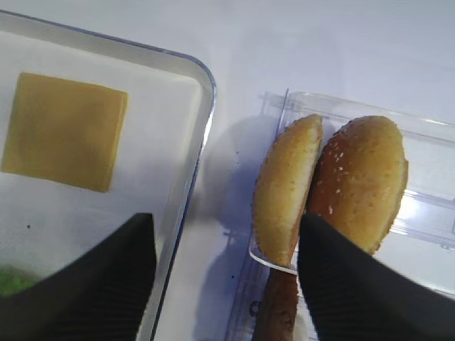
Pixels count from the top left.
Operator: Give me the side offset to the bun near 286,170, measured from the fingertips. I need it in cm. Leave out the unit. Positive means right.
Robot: 3.1
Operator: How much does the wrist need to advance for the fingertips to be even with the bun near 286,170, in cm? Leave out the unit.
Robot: 6.2
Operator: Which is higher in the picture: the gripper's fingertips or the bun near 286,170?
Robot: the bun near 286,170
